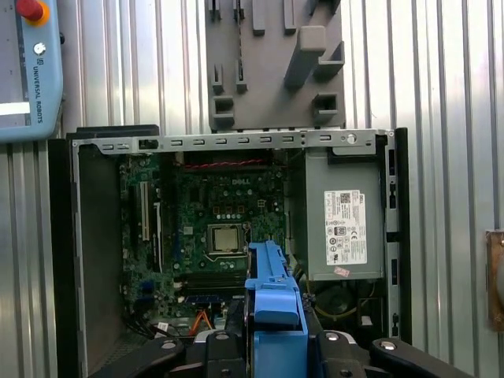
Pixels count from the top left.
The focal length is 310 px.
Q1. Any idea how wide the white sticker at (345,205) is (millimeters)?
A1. 42 mm.

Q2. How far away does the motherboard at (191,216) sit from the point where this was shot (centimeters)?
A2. 46.3 cm.

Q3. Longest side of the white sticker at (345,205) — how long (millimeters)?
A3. 77 mm.

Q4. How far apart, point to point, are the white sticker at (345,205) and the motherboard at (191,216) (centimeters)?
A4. 23.3 cm.

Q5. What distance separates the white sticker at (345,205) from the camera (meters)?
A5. 0.324 m.

